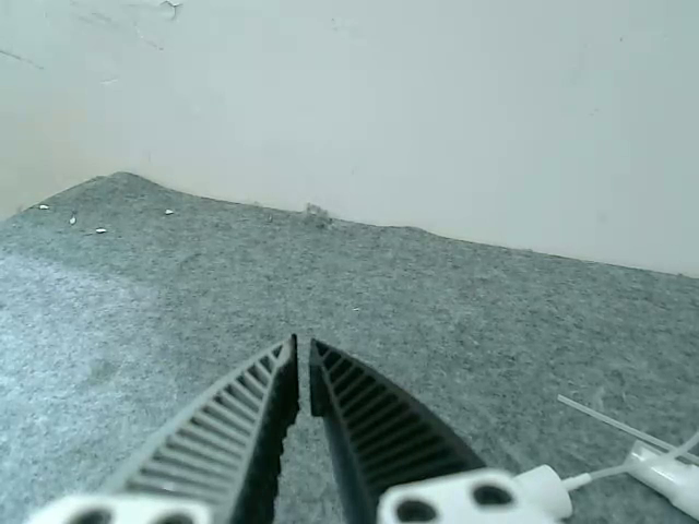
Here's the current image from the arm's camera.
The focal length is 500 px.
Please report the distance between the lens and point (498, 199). 502 mm.
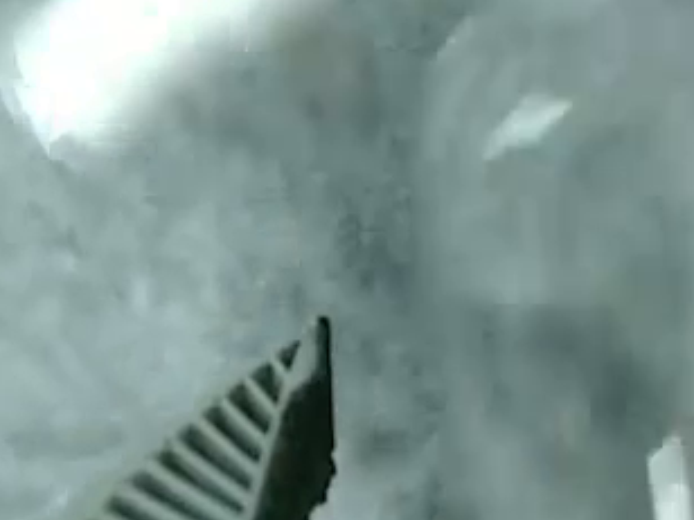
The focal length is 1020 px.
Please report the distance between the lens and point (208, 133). 118 mm.
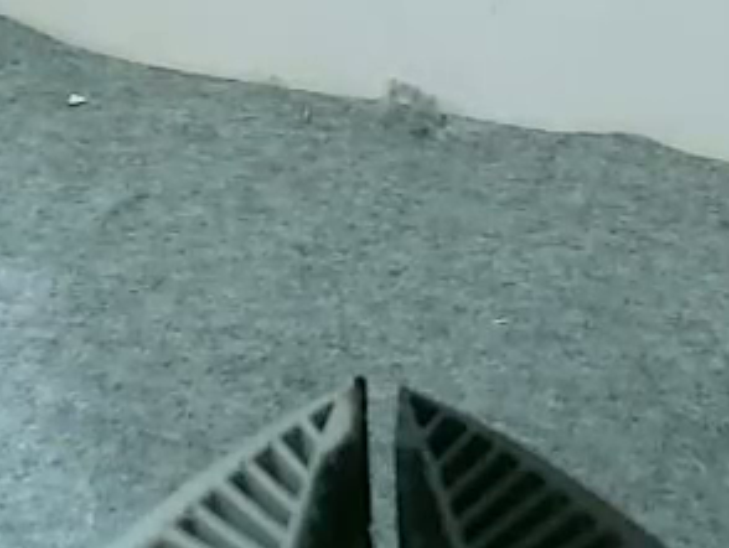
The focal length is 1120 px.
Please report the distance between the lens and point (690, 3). 482 mm.
